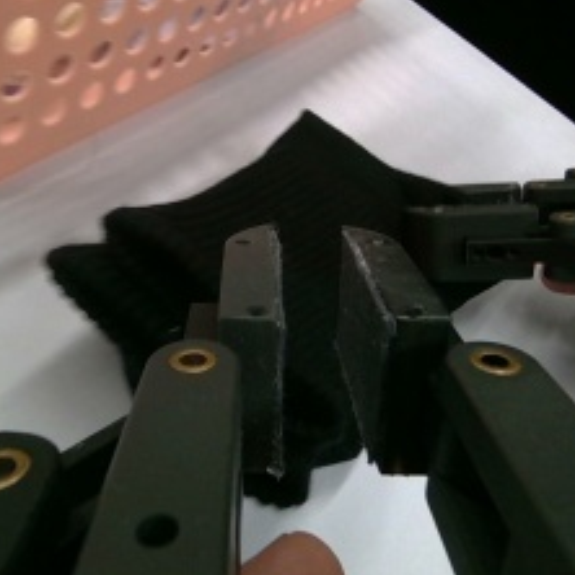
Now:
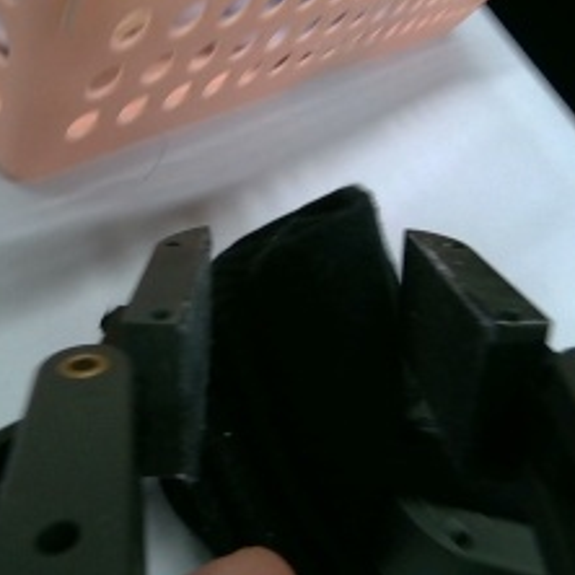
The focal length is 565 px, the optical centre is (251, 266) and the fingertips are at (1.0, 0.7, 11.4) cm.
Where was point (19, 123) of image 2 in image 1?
out of view
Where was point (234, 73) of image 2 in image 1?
[139, 68]
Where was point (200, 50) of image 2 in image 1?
[95, 51]
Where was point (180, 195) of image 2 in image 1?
[116, 181]
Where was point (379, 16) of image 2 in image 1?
out of view
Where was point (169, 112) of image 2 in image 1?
[90, 111]
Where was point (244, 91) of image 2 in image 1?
[158, 84]
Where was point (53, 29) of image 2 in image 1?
out of view
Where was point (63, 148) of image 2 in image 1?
[2, 156]
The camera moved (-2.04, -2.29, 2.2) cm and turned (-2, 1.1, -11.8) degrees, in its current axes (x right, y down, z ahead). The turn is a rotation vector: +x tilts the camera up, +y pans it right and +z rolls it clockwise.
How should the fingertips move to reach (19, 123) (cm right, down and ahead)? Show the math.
Match in image 1: out of view, so can't triangulate
Depth by eye ≈ 12.1 cm
Right of the camera = (x − centre x) × depth ÷ focal length = (19 − 251) × 12.1 ÷ 565 = -5.0 cm
Down from the camera = (y − centre y) × depth ÷ focal length = (123 − 266) × 12.1 ÷ 565 = -3.1 cm
Offset = (right, down, depth) − fingertips = (-5.0, -3.1, 12.1) − (1.0, 0.7, 11.4) = (-6.0, -3.8, 0.7) cm
Between the fingers? no
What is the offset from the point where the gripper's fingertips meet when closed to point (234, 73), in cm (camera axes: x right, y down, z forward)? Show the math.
Match in image 1: (139, 68)
Lens distortion: small
Corrected for the turn = (139, 68) rotated by (2, -1.1, 11.8) degrees = (172, 25)
Disparity in x = 172 − 234 = -62 px
Pixels from centre = 172 − 251 = -79 px
Depth = (focal length × move right − pixels from centre × move ahead) ÷ disparity = (565 × (-2.04) − (-79) × 2.2) ÷ (-62) = (-1152.6 − (-173.8)) ÷ (-62) = -978.8 ÷ (-62) = 15.8 cm
Right of the camera = (x − centre x) × depth ÷ focal length = (234 − 251) × 15.8 ÷ 565 = -0.5 cm
Down from the camera = (y − centre y) × depth ÷ focal length = (73 − 266) × 15.8 ÷ 565 = -5.4 cm
Offset = (right, down, depth) − fingertips = (-0.5, -5.4, 15.8) − (1.0, 0.7, 11.4) = (-1.5, -6.1, 4.4) cm
Between the fingers? no
